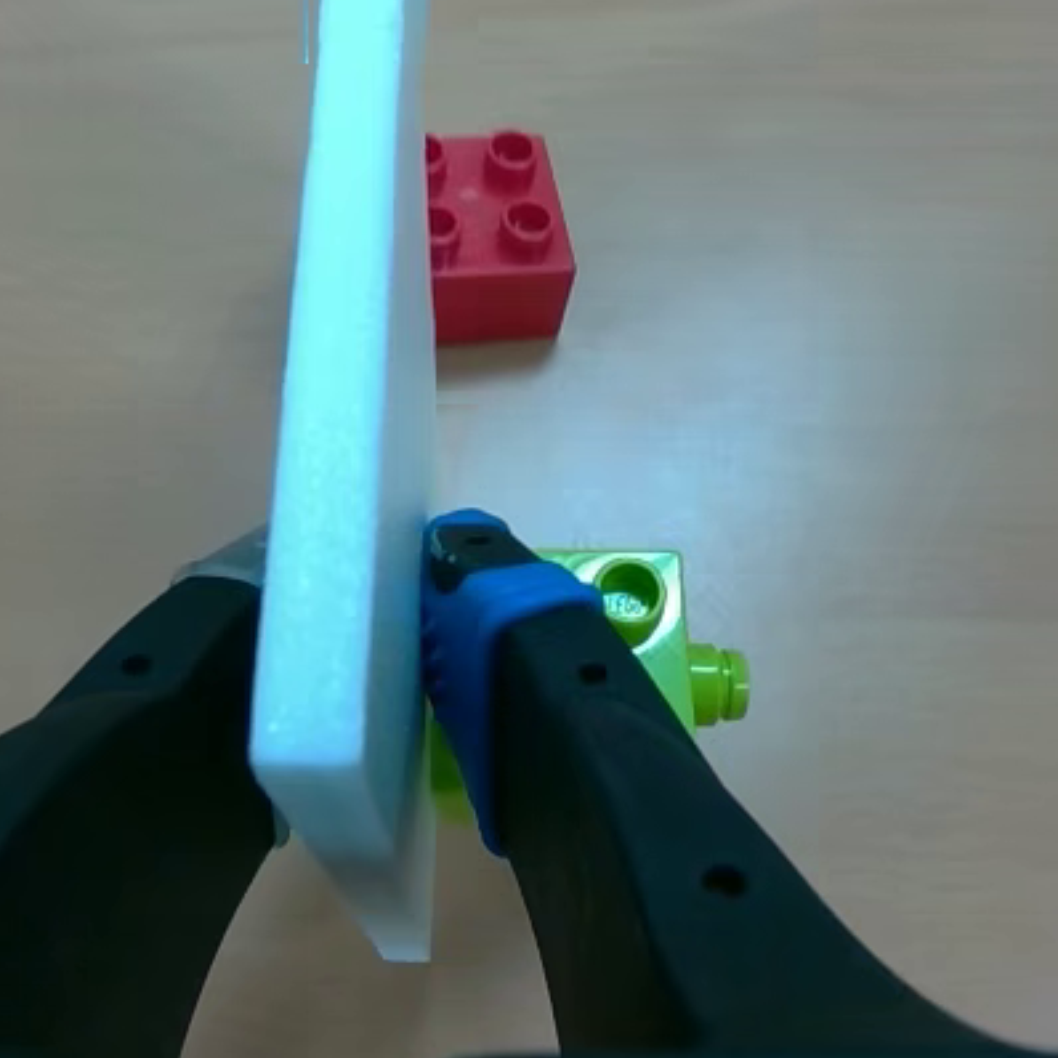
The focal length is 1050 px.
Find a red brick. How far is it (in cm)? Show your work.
Location: (498, 235)
Endpoints: (496, 131), (505, 341)
Span in the image = √((505 - 496)² + (341 - 131)²) = 210 px
Real span ≈ 3.7 cm
Distance from the camera = focal length · real span / span in the image = 1050 · 3.7 / 210 = 18.5 cm
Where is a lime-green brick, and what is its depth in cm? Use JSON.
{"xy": [652, 623], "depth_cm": 12.7}
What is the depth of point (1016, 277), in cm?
21.9
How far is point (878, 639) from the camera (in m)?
0.181
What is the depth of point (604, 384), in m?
0.199
